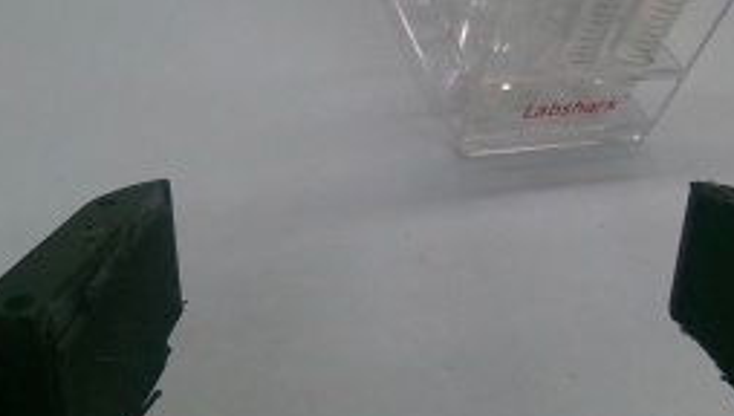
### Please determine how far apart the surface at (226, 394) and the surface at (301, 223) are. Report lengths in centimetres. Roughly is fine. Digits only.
6

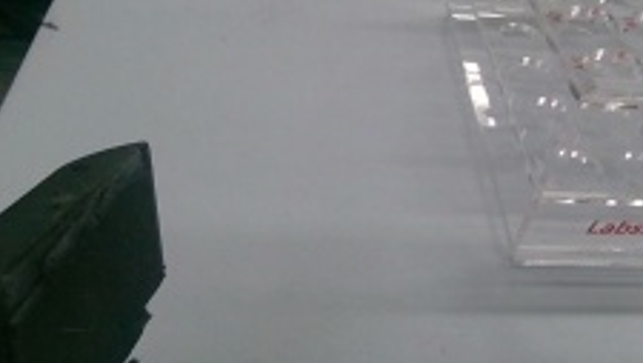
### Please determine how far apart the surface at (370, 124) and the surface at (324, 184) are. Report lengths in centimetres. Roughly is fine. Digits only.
4

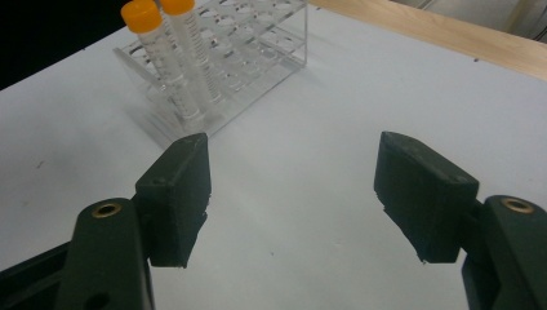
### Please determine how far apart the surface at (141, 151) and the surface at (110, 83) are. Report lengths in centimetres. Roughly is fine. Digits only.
12

